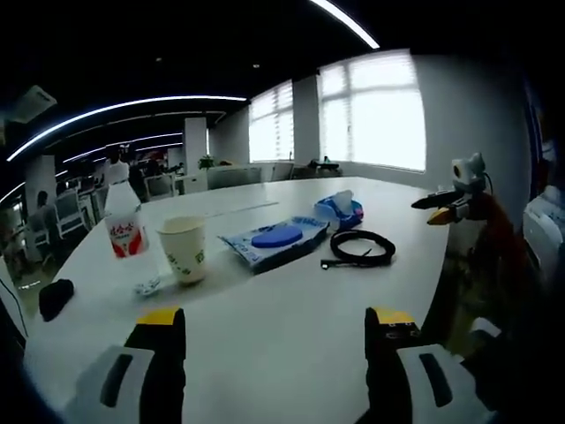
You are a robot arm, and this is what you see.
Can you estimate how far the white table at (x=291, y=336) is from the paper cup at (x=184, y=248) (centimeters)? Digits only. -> 17
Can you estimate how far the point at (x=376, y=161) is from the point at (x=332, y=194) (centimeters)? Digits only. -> 168
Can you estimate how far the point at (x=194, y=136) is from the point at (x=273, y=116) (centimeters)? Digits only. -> 232
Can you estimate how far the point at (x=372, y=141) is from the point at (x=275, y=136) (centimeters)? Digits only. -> 204
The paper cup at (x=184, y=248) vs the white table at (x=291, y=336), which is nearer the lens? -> white table
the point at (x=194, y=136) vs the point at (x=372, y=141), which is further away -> point at (x=194, y=136)
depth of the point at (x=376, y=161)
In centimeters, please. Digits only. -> 206
